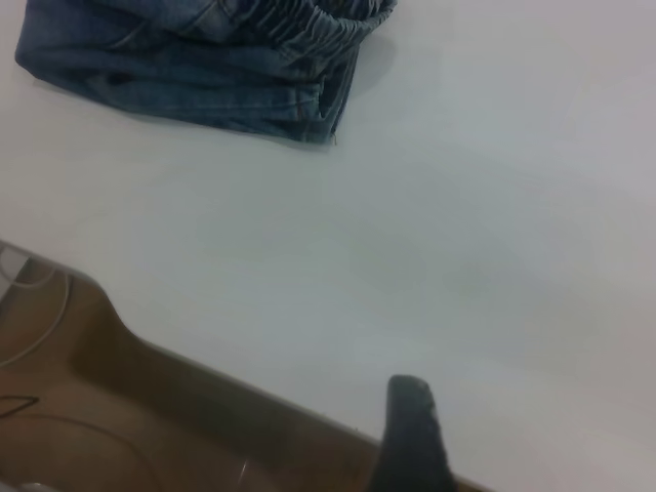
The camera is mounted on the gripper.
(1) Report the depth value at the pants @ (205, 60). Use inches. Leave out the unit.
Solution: 17.7
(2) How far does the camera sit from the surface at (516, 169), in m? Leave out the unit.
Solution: 0.452
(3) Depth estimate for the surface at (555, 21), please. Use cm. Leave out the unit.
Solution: 50.9
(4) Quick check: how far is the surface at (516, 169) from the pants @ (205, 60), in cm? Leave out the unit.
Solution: 23.7
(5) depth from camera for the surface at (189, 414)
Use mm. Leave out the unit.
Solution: 1179
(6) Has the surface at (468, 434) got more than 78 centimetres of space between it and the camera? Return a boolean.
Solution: false
